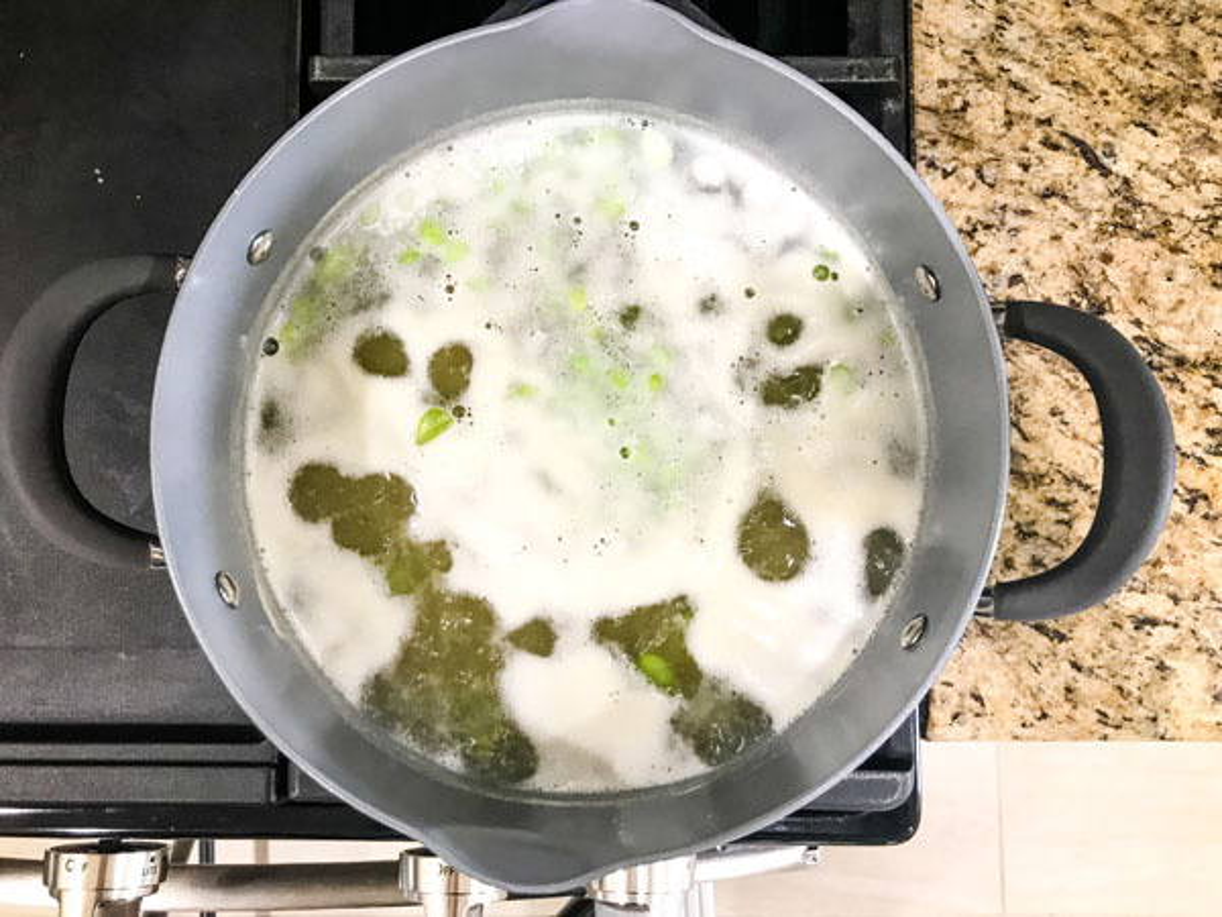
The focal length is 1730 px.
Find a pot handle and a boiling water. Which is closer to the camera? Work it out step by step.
Pot handle: pixel (1121, 465), depth ≈ 50.2 cm
Boiling water: pixel (583, 447), depth ≈ 56.2 cm
Compare the depths: 50.2 < 56.2
Answer: pot handle
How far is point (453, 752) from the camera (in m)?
0.557
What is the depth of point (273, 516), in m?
0.560
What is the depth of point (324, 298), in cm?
56.6
